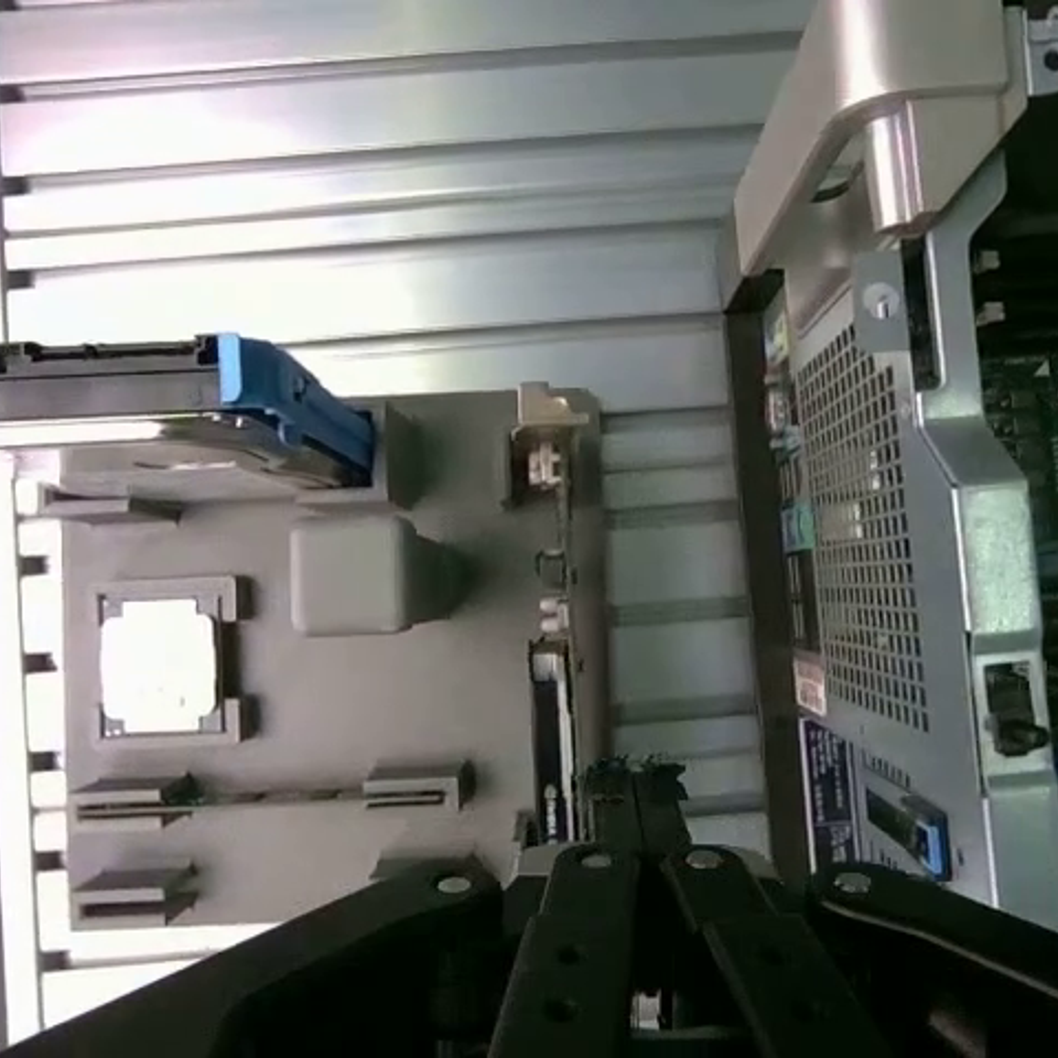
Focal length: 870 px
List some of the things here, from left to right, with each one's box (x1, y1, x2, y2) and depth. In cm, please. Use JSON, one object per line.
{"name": "gray plastic block", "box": [40, 496, 181, 527], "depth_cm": 30.8}
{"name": "gray plastic block", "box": [71, 776, 198, 833], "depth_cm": 31.5}
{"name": "gray plastic block", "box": [73, 864, 196, 928], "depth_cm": 31.4}
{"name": "gray plastic block", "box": [93, 575, 253, 747], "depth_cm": 33.3}
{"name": "gray plastic block", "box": [291, 516, 456, 637], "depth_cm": 20.8}
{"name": "gray plastic block", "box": [295, 401, 423, 514], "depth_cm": 32.0}
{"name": "gray plastic block", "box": [364, 760, 474, 811], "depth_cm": 31.8}

